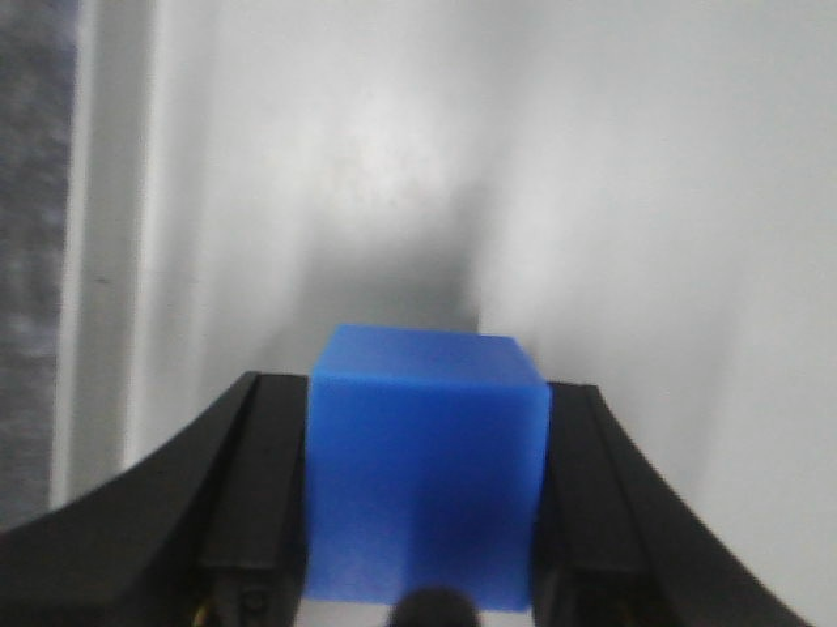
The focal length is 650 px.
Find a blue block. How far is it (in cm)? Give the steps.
Location: (428, 421)
Opposite edges: (306, 460), (540, 476)
Size in the image = √((540 - 306)² + (476 - 460)²) = 235 px
True size ≈ 3.5 cm
Distance from the camera = focal length × true size / size in the image = 650 × 3.5 / 235 = 9.7 cm
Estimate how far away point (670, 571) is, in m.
0.073
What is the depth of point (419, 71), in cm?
15.2
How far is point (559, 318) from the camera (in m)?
0.161
